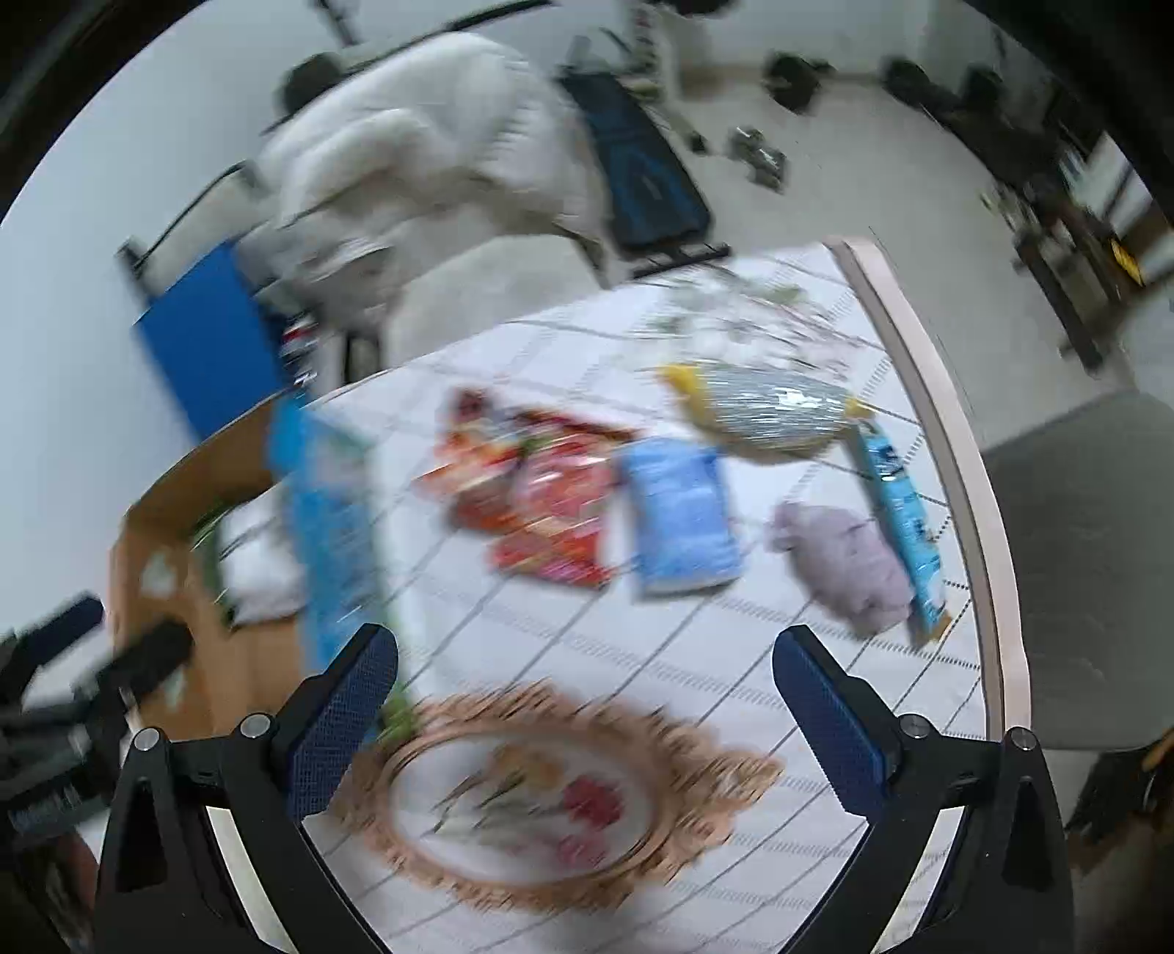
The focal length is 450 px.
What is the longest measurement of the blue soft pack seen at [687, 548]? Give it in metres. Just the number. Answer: 0.096
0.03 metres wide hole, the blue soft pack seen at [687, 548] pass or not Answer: no
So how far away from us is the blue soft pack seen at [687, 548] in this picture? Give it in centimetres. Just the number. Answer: 26.0
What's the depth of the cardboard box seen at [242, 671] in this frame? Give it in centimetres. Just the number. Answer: 34.6
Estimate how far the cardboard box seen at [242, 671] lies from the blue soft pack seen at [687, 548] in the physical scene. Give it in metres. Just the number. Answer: 0.453
